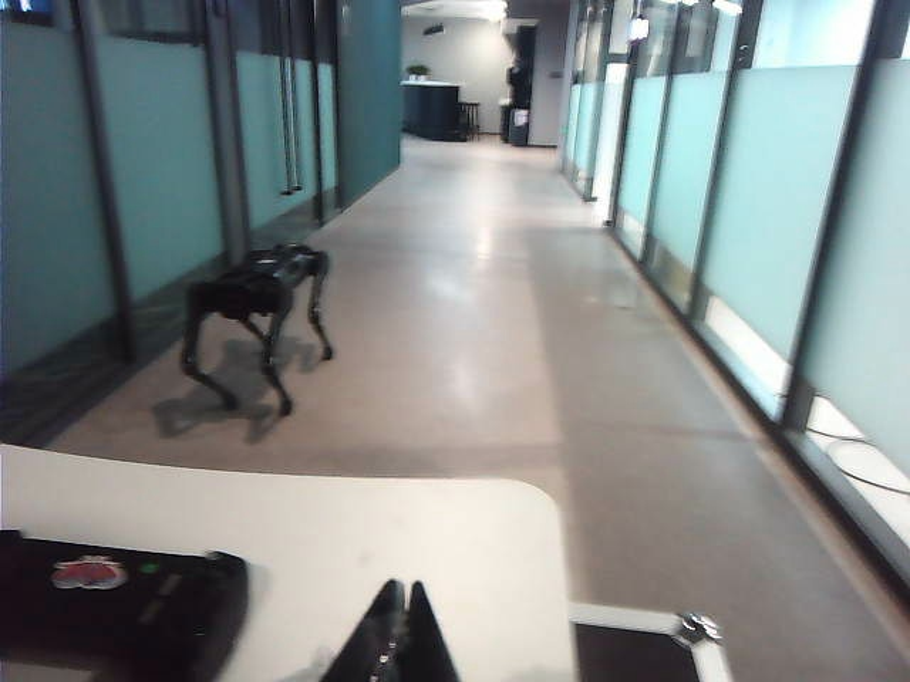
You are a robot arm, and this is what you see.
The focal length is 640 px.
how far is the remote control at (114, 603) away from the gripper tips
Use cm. 42.2
